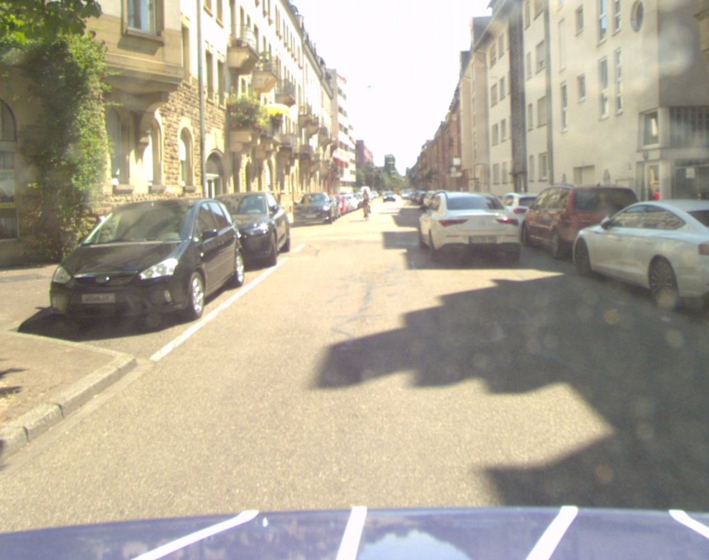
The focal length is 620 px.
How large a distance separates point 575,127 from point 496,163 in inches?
703

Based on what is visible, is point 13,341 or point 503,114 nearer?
point 13,341

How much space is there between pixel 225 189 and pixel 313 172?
30.5 metres

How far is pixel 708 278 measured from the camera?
7.13 metres

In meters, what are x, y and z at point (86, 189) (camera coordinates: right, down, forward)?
(-5.95, -2.03, 13.66)

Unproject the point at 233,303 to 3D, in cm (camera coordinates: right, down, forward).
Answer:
(-191, 34, 995)

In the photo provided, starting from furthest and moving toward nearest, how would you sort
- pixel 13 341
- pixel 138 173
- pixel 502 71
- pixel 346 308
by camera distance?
1. pixel 502 71
2. pixel 138 173
3. pixel 346 308
4. pixel 13 341

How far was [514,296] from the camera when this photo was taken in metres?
9.89

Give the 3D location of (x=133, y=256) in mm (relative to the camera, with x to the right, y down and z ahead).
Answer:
(-2803, -318, 7910)

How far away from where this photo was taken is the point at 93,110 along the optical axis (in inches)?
567

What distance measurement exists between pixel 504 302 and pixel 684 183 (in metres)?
11.0

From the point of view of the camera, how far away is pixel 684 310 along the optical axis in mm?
7485

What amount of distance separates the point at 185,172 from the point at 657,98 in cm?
1573

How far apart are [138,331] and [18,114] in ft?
25.6

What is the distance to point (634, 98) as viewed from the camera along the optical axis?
19232 mm

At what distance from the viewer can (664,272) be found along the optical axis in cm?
788

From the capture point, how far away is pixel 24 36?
649cm

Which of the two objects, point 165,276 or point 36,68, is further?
point 36,68

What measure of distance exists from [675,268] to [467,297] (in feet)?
10.2

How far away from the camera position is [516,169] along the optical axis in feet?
120

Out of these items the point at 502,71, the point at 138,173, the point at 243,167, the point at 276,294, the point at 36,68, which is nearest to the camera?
the point at 276,294

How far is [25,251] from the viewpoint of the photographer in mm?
13589

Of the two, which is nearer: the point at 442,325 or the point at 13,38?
the point at 13,38
